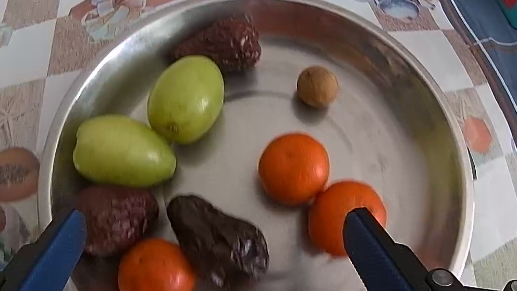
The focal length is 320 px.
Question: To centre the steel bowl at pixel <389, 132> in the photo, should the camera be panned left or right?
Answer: Right.

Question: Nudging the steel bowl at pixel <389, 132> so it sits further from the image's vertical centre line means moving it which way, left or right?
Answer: Right.

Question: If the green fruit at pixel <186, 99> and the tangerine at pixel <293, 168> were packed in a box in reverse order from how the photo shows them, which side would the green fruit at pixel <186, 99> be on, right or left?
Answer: Right.

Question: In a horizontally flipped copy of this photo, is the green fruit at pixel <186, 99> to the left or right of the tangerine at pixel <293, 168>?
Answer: Right.

